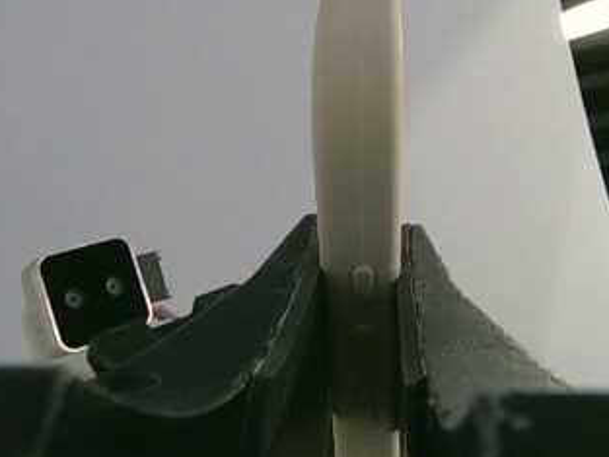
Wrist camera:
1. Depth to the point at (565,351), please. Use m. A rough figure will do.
Estimated at 0.95 m.
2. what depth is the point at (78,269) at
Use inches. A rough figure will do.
Looks like 13 in.
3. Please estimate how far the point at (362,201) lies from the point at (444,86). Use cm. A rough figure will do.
roughly 83 cm
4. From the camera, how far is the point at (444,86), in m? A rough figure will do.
Maybe 0.91 m.
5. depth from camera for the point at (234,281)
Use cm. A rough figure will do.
Its depth is about 84 cm.
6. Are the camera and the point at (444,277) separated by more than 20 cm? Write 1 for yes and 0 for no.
0
